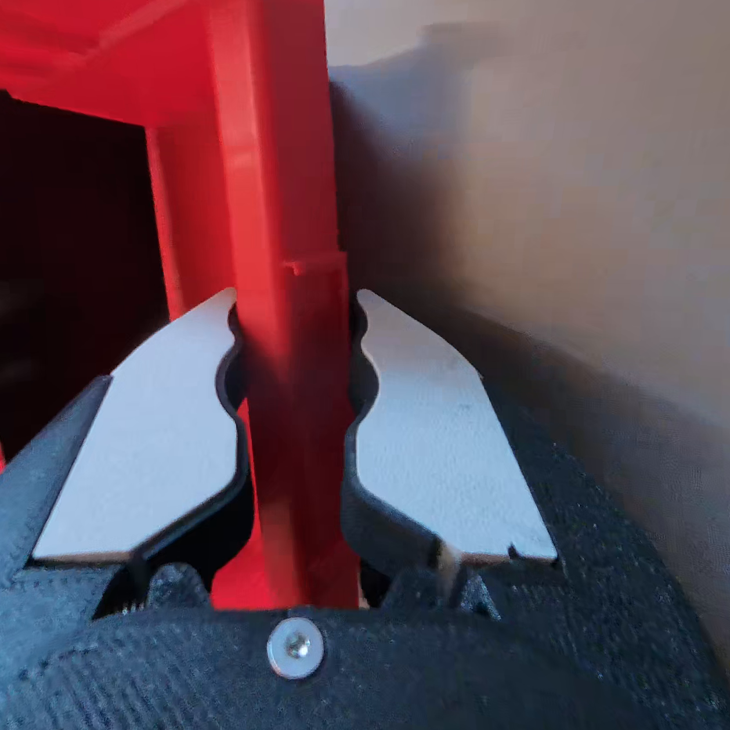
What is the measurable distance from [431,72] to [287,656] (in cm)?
13.2

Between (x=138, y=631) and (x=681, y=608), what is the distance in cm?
6.5

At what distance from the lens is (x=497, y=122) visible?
0.389 feet

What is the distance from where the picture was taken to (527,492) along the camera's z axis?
0.078 metres

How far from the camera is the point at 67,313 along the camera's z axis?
0.498ft

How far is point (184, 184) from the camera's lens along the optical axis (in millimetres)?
166

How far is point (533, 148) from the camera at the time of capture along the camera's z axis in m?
0.117

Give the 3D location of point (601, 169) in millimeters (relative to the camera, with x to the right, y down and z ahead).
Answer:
(52, -45, 112)

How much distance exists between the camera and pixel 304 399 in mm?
112

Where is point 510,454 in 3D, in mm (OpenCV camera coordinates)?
(23, 14, 83)

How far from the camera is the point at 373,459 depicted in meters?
0.079

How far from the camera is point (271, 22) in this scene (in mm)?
86

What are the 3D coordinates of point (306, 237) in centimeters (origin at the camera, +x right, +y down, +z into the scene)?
(-1.5, -3.0, 10.5)

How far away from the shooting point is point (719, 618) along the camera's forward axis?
13.0cm
